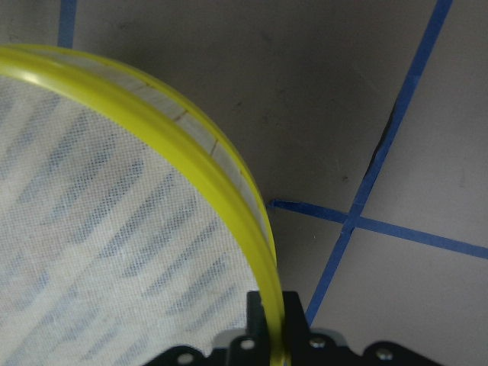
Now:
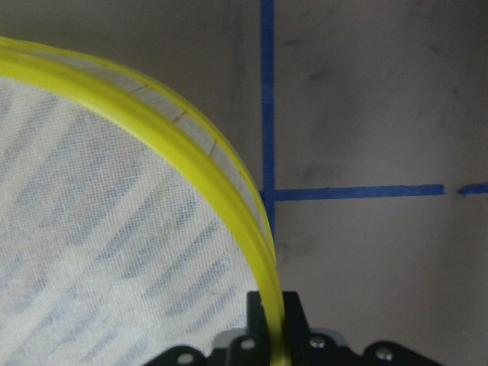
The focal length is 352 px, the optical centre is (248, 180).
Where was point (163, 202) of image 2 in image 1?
moved
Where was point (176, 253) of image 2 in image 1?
moved
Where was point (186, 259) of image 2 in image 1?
moved
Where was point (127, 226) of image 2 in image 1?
moved
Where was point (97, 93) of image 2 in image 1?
moved
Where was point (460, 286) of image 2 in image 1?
hidden
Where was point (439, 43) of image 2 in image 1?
[269, 31]
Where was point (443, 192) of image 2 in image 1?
hidden
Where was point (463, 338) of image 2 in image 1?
hidden
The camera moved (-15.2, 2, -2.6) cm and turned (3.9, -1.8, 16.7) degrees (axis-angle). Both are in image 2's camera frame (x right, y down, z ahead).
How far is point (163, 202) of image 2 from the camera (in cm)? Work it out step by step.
Match in image 1: it moved, so can't triangulate
Depth by eye ≈ 14.3 cm
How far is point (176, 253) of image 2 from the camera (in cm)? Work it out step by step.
Match in image 1: it moved, so can't triangulate
Depth by eye ≈ 15.0 cm
